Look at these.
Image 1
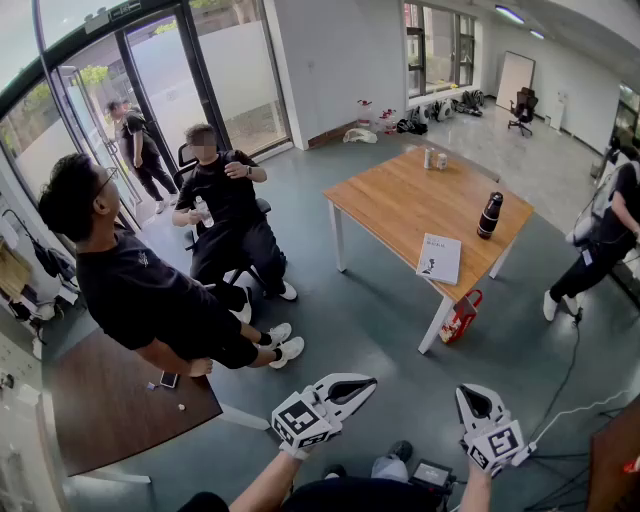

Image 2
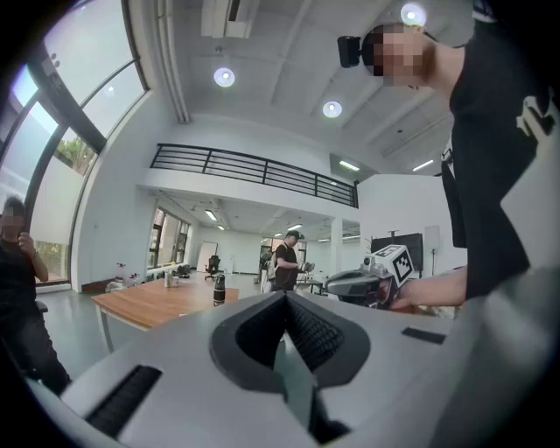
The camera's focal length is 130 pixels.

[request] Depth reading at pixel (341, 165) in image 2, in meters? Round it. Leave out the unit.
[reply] 4.9
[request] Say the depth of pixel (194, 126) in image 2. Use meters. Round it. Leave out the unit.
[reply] 3.1
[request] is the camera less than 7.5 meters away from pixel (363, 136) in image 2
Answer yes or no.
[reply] yes
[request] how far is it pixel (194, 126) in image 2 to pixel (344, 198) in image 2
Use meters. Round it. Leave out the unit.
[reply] 5.3
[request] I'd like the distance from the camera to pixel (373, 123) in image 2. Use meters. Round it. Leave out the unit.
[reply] 3.5
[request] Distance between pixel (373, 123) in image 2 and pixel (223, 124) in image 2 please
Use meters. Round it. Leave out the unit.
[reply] 5.1
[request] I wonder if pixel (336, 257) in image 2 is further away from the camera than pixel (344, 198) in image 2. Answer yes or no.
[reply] no
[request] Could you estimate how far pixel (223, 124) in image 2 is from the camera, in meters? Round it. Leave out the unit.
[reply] 3.4
